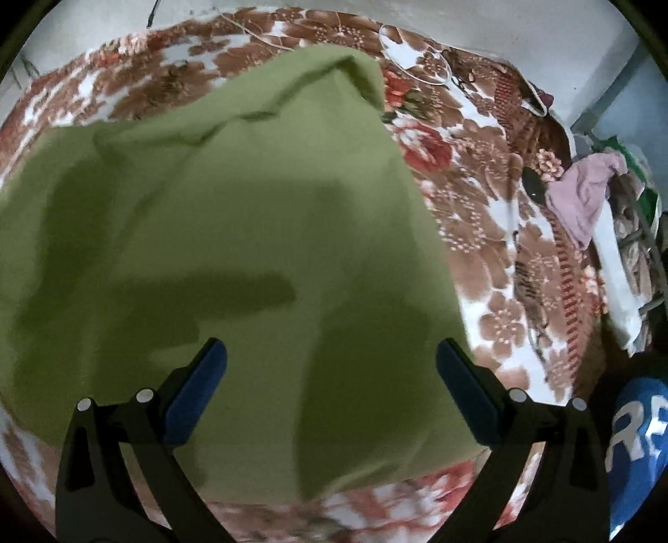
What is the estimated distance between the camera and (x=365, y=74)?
17.1cm

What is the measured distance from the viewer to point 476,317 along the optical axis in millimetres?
259

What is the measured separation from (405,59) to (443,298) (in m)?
0.550

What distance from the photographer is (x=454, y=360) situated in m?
0.090

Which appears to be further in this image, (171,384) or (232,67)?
(232,67)

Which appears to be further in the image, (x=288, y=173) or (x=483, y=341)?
(x=483, y=341)

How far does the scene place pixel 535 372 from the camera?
0.804ft

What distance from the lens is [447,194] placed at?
1.039 feet

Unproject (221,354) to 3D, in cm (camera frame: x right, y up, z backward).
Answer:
(-4.8, -3.6, -9.8)

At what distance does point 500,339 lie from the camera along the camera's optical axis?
0.835 ft

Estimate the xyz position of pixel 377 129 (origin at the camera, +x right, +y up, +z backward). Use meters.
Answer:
(0.039, 0.127, -0.204)

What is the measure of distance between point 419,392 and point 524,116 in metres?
0.739

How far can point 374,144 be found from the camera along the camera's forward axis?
7.77 inches

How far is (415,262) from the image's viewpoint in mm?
167

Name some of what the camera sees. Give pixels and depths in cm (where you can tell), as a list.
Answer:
- olive-green garment (234, 233)
- floral blanket (480, 233): 30.8 cm

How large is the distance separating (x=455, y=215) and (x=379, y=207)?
18.2 centimetres

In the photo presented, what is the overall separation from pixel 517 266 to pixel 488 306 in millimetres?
106
